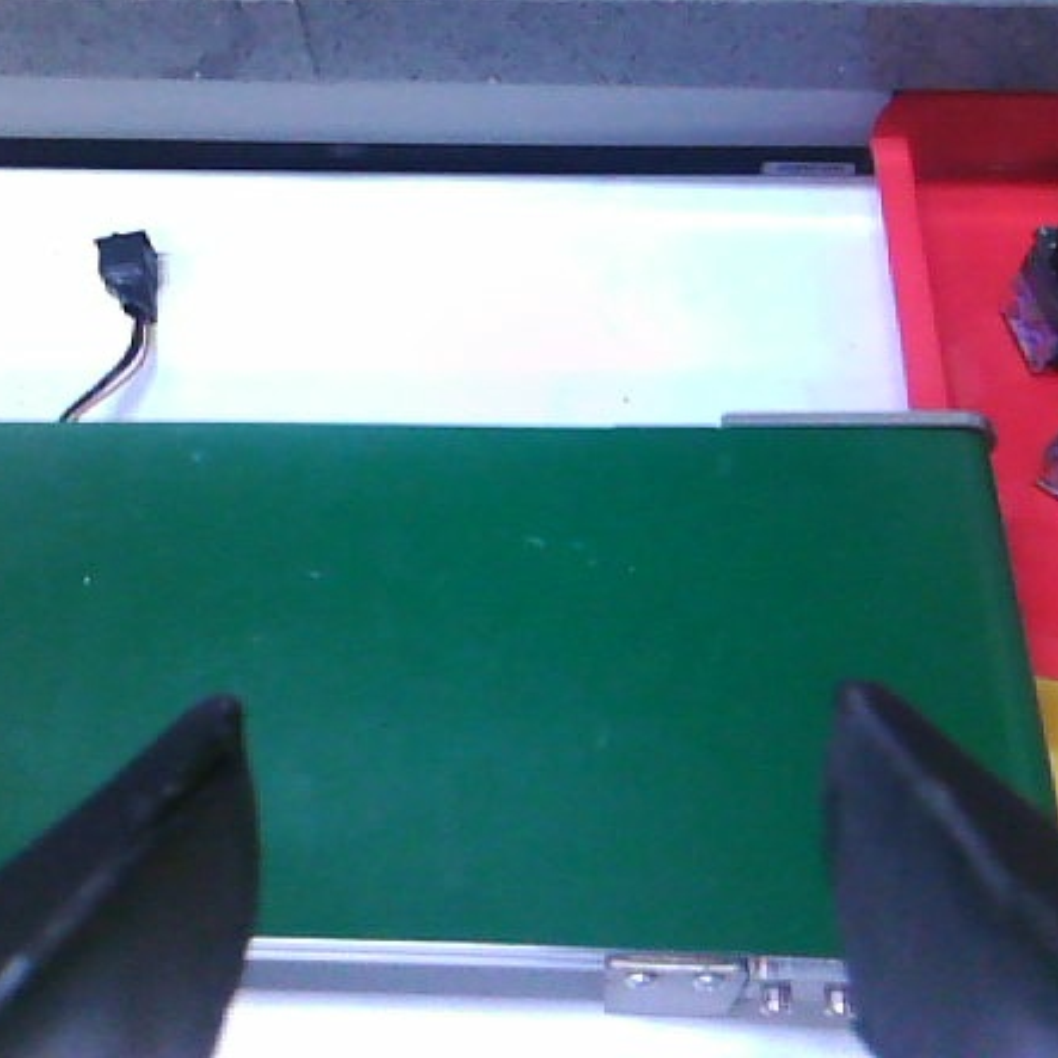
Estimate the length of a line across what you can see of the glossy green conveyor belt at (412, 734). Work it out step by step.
Physical span ≈ 14.1 cm
Endpoints: (412, 938), (413, 427)
Span in the image = √((413 - 412)² + (938 - 427)²) = 511 px
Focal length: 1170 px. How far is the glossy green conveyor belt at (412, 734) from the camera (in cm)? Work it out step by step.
Distance = focal length × physical span / span in the image = 1170 × 14.1 / 511 = 32.3 cm
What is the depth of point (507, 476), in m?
0.340
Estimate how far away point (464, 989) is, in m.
0.303
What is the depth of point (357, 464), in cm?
34.5
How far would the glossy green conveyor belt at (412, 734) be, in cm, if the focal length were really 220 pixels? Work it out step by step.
Distance = focal length × physical span / span in the image = 220 × 14.1 / 511 = 6.1 cm
